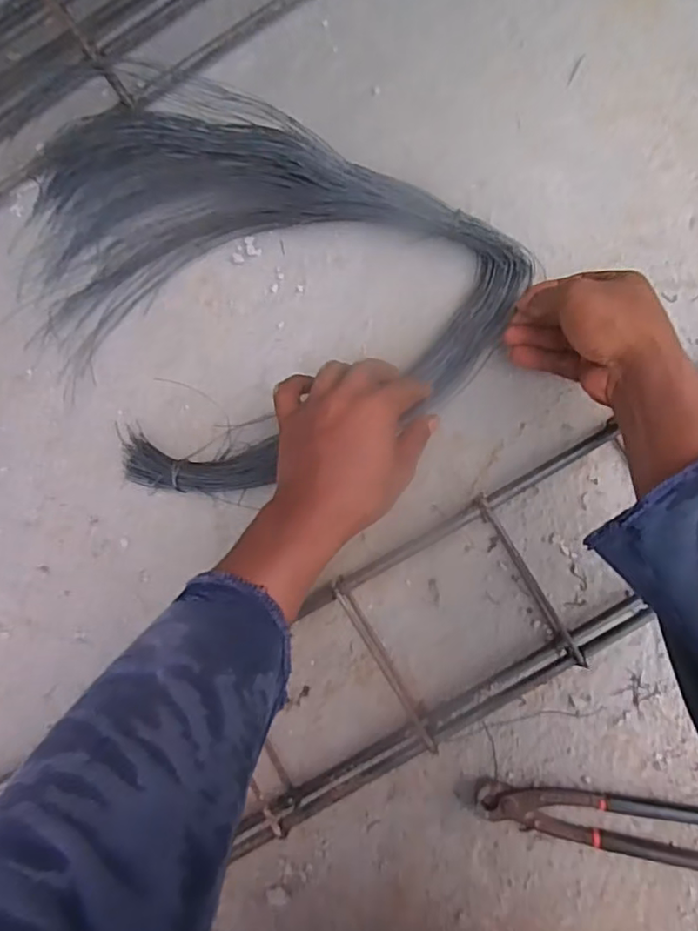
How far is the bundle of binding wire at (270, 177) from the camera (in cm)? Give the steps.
Edges: (35, 273), (536, 273)
Physical size: about 44.1 cm
Size in the image = 536 - 35 = 501 px
Focal length: about 610 px
Depth = focal length * physical size / size in the image = 610 * 44.1 / 501 = 53.7 cm
